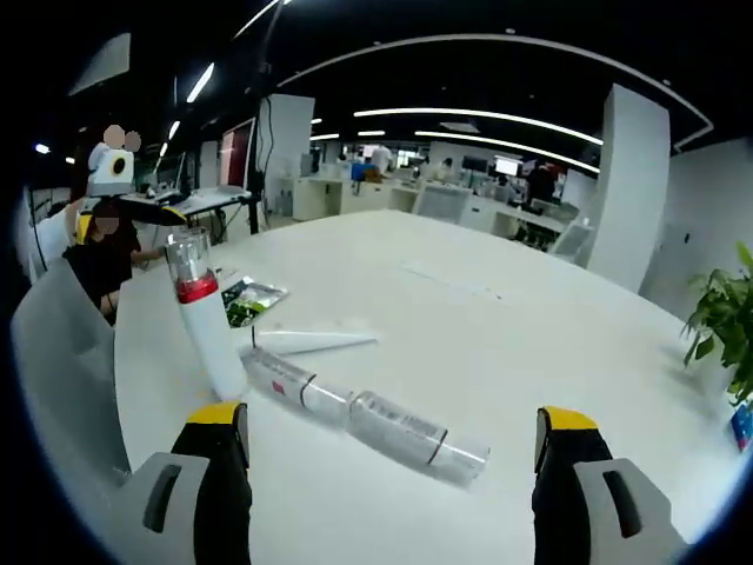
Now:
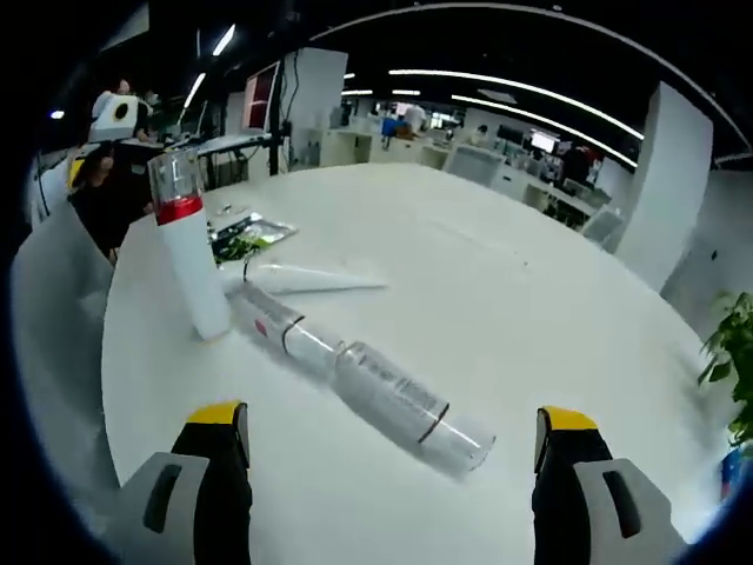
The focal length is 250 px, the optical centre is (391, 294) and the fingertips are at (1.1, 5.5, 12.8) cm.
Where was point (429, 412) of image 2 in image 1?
[432, 438]
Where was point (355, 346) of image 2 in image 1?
[364, 395]
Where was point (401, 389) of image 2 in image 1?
[406, 423]
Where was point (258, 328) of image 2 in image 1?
[275, 388]
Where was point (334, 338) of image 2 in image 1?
[345, 390]
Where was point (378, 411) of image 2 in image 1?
[390, 445]
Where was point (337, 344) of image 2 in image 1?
[348, 395]
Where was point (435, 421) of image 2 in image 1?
[438, 445]
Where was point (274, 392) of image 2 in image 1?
[295, 440]
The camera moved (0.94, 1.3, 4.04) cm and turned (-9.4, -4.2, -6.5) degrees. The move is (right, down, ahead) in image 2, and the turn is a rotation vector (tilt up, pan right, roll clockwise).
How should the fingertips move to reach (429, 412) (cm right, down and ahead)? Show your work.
Same point in image 1: (432, 438)
Lens distortion: too large to triangulate
Depth ≈ 14.3 cm
Right of the camera ≈ 2.4 cm
Down from the camera ≈ 7.4 cm
From the fingertips = (right, down, depth) - fingertips = (2.4, 7.4, 14.3) - (1.1, 5.5, 12.8) = (1.3, 1.9, 1.5) cm
Between the fingers? no
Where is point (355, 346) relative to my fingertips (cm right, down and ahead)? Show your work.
Same point in image 1: (364, 395)
Lens distortion: too large to triangulate
Depth ≈ 17.8 cm
Right of the camera = (x - centre x) × depth / focal length = (355 - 391) × 17.8 / 250 = -2.6 cm
Down from the camera = (y - centre y) × depth / focal length = (346 - 294) × 17.8 / 250 = 3.7 cm
From the fingertips = (right, down, depth) - fingertips = (-2.6, 3.7, 17.8) - (1.1, 5.5, 12.8) = (-3.7, -1.8, 5.0) cm
Between the fingers? no
